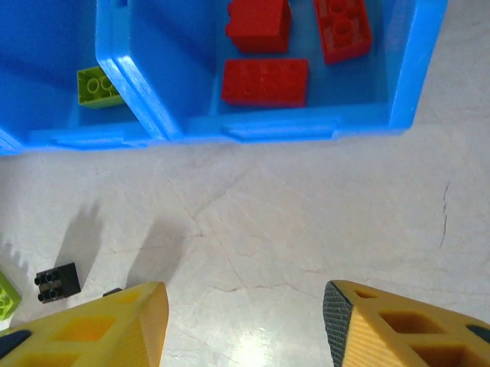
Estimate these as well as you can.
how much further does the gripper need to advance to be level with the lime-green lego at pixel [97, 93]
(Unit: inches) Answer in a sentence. The remaining forward travel before the fingers are even with the lime-green lego at pixel [97, 93] is 8.3 inches.
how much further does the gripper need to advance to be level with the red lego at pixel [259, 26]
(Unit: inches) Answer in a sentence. The remaining forward travel before the fingers are even with the red lego at pixel [259, 26] is 6.9 inches.
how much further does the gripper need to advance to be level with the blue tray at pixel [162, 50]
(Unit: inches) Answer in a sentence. The remaining forward travel before the fingers are even with the blue tray at pixel [162, 50] is 5.1 inches.
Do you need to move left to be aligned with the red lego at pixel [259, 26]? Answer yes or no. No
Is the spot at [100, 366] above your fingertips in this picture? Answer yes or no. No.
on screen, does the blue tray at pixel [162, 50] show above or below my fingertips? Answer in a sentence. The blue tray at pixel [162, 50] appears above the fingertips in the image.
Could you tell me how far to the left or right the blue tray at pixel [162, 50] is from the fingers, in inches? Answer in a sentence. In the left-right direction, the blue tray at pixel [162, 50] is displaced from the claw by 2.0 inches left.
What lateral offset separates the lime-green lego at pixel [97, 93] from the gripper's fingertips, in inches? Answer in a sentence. Measured left/right from the fingertips, the lime-green lego at pixel [97, 93] sits 5.2 inches left.
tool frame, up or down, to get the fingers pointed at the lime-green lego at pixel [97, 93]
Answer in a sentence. To aim directly at the lime-green lego at pixel [97, 93], the end effector must shift, in its own frame, up.
